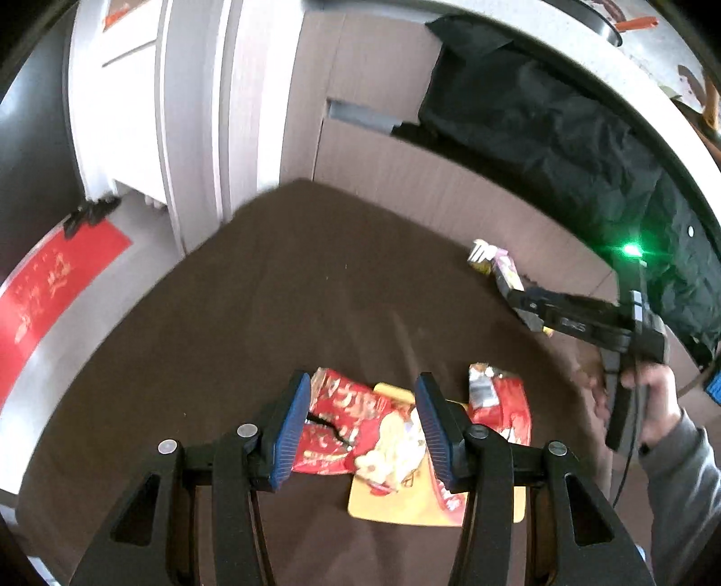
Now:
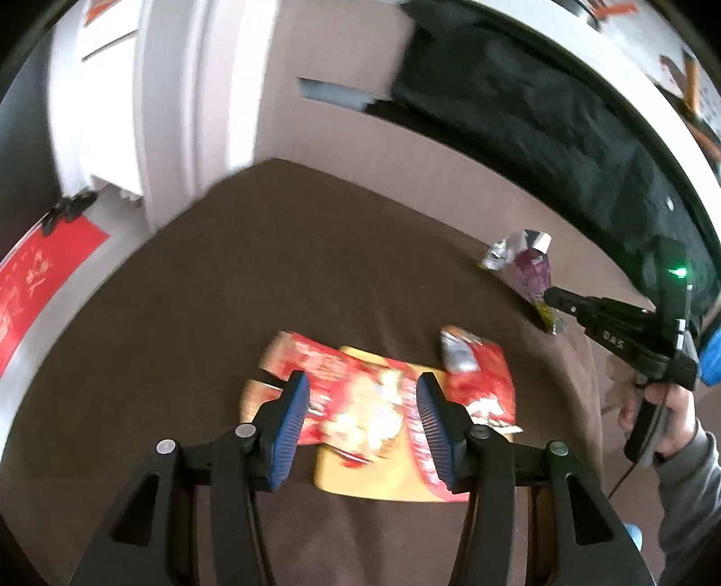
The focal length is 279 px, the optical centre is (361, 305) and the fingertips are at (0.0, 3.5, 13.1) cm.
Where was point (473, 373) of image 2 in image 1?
[494, 407]
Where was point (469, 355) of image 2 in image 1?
[491, 390]
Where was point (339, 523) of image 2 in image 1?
[363, 543]
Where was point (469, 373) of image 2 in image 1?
[490, 407]
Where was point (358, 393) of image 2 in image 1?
[386, 428]
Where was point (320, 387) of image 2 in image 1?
[351, 424]
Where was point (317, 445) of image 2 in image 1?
[347, 474]
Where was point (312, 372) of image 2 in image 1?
[344, 409]
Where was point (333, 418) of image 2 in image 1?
[363, 452]
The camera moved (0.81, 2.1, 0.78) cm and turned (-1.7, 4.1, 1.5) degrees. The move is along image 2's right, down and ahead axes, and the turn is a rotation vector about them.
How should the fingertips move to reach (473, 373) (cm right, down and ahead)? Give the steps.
Same point in image 1: (494, 407)
Lens distortion: too large to triangulate
Depth: about 18.8 cm
Right of the camera: about 8.2 cm
Down from the camera: about 5.0 cm
From the fingertips = (right, down, depth) - fingertips = (8.2, 5.0, 18.8) - (0.0, 3.5, 13.1) = (8.2, 1.5, 5.7) cm
Between the fingers? no
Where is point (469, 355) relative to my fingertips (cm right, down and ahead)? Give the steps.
Same point in image 1: (491, 390)
Lens distortion: too large to triangulate
Depth: about 20.0 cm
Right of the camera: about 8.3 cm
Down from the camera: about 3.8 cm
From the fingertips = (right, down, depth) - fingertips = (8.3, 3.8, 20.0) - (0.0, 3.5, 13.1) = (8.3, 0.3, 6.9) cm
Between the fingers? no
